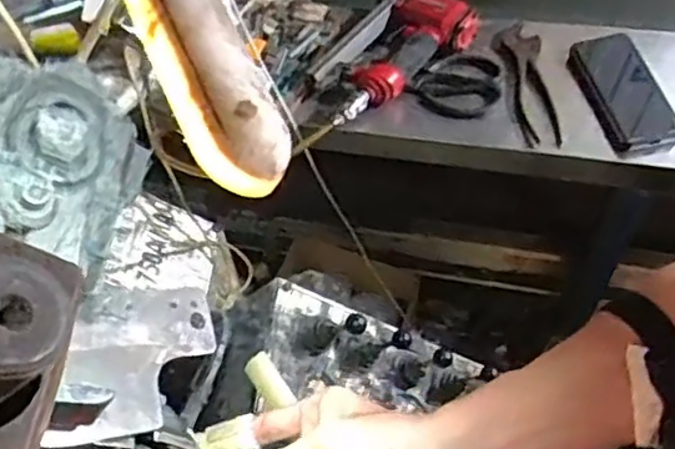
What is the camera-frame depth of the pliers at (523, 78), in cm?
96.3
